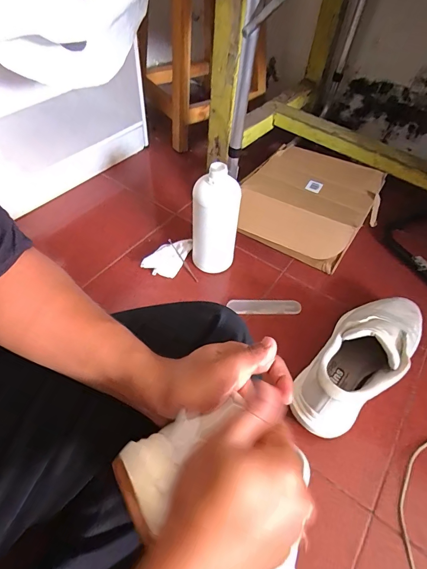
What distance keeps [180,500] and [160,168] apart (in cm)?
96.6

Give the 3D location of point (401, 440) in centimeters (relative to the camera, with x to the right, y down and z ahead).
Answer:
(28.5, 23.6, 52.6)

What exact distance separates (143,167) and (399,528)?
0.93 metres

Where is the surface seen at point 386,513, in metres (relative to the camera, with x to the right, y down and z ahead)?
(0.233, 0.308, 0.470)

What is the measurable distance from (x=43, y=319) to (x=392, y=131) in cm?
108.0

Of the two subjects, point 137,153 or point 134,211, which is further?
point 137,153

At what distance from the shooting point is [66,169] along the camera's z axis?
901mm

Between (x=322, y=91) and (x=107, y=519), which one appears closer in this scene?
(x=107, y=519)

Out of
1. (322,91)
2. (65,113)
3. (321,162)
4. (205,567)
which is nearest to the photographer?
(205,567)

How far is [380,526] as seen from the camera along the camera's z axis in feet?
1.51

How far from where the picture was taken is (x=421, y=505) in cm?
47.6

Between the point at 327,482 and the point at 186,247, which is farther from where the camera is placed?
the point at 186,247

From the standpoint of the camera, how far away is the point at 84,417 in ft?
1.16

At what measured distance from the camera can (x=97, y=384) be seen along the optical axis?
306mm

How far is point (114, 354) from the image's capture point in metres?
0.30

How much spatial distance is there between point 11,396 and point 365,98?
3.677 ft

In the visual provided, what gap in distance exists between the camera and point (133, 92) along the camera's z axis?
2.950 ft

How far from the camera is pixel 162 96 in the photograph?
97.9 centimetres

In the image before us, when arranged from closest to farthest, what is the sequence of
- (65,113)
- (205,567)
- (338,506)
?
(205,567), (338,506), (65,113)

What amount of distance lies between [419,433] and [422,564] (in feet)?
0.54

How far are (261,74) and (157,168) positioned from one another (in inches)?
16.12

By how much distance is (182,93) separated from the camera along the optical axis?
93.3 centimetres

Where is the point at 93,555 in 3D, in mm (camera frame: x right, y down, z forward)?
(-108, 242, 310)
